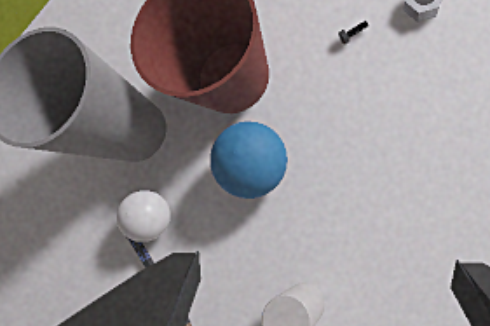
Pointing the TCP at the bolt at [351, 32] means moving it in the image up.
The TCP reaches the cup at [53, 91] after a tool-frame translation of 19.0 centimetres left, 1.0 centimetres up and 19.2 centimetres forward.
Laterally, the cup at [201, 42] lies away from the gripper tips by 8.8 centimetres left.
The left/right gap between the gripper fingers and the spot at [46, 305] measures 22.1 centimetres left.
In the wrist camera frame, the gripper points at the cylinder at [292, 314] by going down.
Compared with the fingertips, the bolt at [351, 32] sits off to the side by 3.5 centimetres right.
